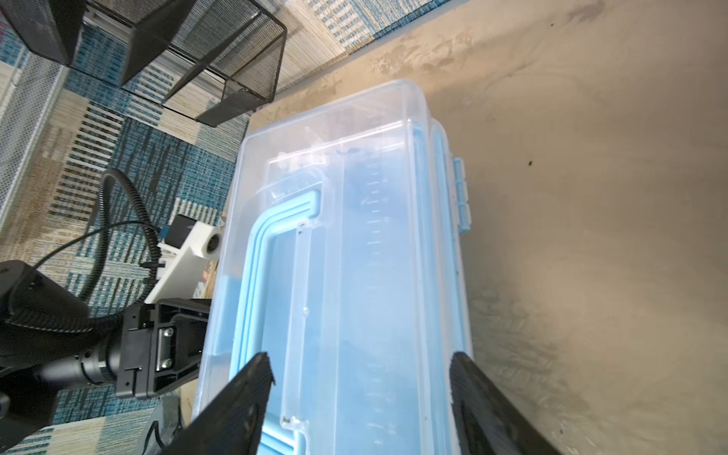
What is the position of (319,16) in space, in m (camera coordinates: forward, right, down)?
(0.417, -0.065, -0.316)

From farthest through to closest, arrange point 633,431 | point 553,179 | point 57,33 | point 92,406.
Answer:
point 92,406
point 57,33
point 553,179
point 633,431

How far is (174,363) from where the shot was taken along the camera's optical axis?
0.663 ft

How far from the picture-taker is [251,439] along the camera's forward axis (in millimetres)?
80

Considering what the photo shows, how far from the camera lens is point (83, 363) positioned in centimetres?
22.0

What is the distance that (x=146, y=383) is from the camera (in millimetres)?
190

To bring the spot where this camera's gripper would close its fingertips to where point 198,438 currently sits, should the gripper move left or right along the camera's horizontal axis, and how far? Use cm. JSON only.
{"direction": "left", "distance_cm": 3.6}

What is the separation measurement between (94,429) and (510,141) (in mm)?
998

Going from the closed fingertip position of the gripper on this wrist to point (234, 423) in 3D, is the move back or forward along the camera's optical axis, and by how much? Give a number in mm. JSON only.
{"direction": "back", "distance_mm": 25}

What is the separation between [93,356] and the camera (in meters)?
0.22

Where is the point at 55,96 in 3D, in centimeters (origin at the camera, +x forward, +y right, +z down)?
(52.4, -62.3, -24.5)

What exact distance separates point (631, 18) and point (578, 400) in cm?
24.6

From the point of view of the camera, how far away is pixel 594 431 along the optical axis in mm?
147

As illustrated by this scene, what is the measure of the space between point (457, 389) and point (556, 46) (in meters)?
0.26

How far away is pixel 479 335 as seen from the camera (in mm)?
198

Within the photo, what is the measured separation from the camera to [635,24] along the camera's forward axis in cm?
17.9

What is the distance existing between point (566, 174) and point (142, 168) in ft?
2.72

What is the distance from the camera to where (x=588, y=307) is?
161 mm

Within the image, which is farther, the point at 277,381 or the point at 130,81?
the point at 130,81

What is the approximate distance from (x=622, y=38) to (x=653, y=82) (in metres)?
0.04

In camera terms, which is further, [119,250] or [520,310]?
[119,250]

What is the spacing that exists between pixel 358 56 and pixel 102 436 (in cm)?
98.2

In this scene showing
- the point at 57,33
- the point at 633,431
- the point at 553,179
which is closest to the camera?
the point at 633,431

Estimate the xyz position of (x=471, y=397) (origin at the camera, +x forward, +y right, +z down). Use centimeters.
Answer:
(7.8, 3.4, 5.0)

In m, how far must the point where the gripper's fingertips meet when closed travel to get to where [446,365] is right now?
0.07

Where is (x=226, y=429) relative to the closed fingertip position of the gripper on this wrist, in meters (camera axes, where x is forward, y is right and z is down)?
(-0.029, -0.033, -0.002)

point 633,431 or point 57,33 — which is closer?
point 633,431
